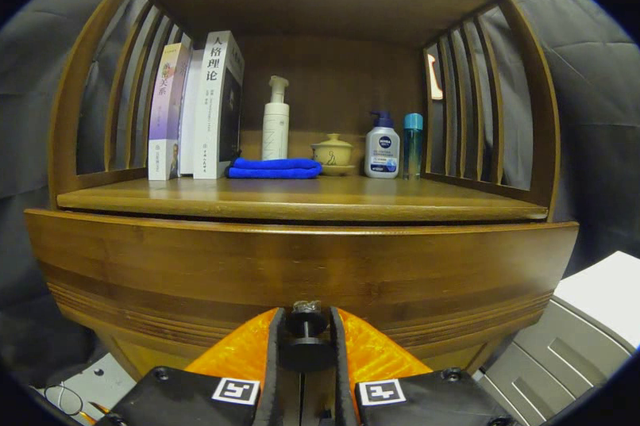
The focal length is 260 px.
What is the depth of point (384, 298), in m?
0.159
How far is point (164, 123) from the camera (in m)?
0.283
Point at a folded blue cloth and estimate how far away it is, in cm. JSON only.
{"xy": [275, 168], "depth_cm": 35.5}
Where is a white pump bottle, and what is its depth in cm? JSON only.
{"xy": [276, 120], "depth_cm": 38.6}
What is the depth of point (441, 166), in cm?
44.5
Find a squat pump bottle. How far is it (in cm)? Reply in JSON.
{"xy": [381, 149], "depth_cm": 42.1}
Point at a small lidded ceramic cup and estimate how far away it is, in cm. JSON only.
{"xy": [332, 151], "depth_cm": 41.1}
